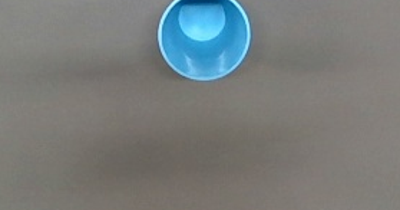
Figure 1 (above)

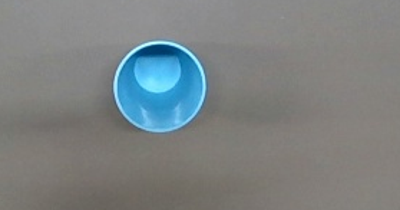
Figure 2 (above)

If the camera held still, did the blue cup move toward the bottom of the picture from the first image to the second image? yes
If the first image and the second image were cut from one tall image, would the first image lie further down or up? down
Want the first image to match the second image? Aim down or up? up
